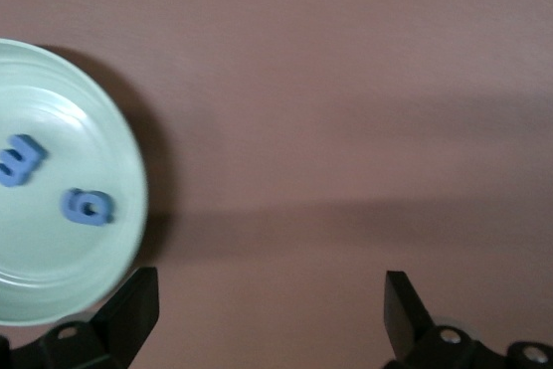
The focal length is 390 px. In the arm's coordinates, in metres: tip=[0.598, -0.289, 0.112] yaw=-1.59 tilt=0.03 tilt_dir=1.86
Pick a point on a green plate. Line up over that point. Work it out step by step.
Green plate: at (75, 80)
Where the gripper would land: (287, 213)
Error right in the image ≈ -0.139 m
Error up in the image ≈ 0.097 m
Image right, in the arm's axes = (cos(yaw), sin(yaw)) = (cos(-1.59), sin(-1.59)) = (-0.019, -1.000)
Image up, in the arm's axes = (-sin(yaw), cos(yaw)) = (1.000, -0.019)
Move = error right × image right + error up × image up = -0.139 × (-0.019, -1.000) + 0.097 × (1.000, -0.019) = (0.100, 0.137) m
New position = tip + move = (0.598, -0.289) + (0.100, 0.137) = (0.698, -0.152) m
Distance to move = √(0.100² + 0.137²) = 0.170 m
Lined up before moving (within 0.02 m)? 0.170 ≥ 0.02, so no
